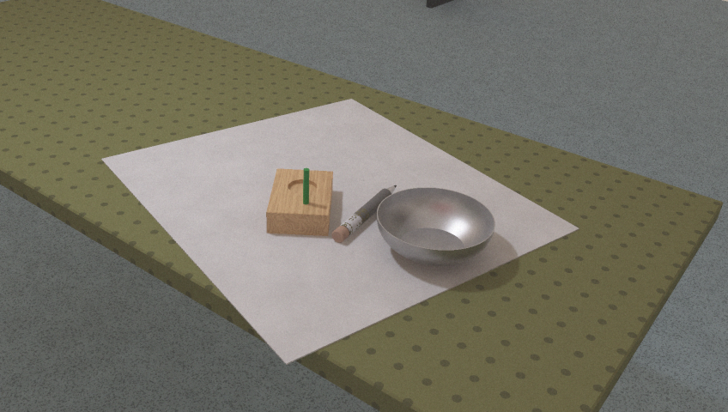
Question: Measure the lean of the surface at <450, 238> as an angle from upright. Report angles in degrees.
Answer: 89 deg

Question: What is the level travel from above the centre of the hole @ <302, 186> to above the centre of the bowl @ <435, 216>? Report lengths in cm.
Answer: 16.7 centimetres

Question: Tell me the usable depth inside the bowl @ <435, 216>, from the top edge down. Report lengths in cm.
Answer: 3.8 centimetres

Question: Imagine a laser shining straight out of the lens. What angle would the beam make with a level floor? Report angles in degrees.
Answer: 31 deg

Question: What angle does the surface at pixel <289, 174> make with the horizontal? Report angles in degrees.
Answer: 0 deg

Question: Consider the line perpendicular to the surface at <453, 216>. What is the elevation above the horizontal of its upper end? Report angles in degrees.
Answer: 45 deg

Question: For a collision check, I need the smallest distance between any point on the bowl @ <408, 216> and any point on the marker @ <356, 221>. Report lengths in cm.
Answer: 2.8 centimetres

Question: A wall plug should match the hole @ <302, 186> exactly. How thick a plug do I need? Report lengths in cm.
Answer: 3.4 centimetres

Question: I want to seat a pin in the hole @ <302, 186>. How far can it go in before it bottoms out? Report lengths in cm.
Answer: 0.5 centimetres

